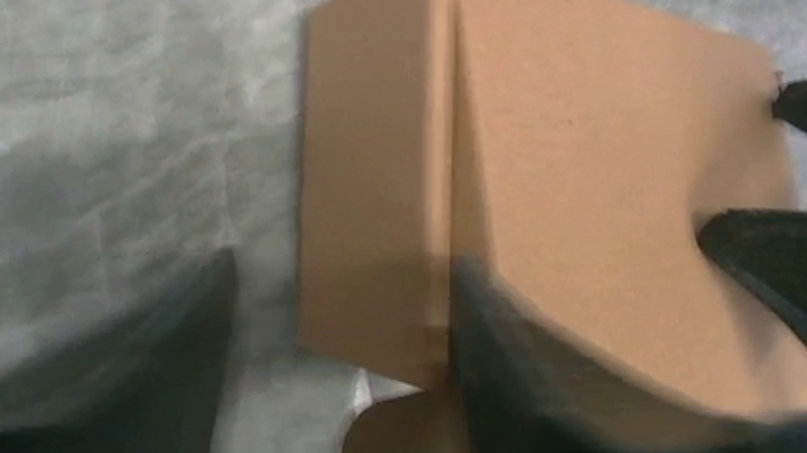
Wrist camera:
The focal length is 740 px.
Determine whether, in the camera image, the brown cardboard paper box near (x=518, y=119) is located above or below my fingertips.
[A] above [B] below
A
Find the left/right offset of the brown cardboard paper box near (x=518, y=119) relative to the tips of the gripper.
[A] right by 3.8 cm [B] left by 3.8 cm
A
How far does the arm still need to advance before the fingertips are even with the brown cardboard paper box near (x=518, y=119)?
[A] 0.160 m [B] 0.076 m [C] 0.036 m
C
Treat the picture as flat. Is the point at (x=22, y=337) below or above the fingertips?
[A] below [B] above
A
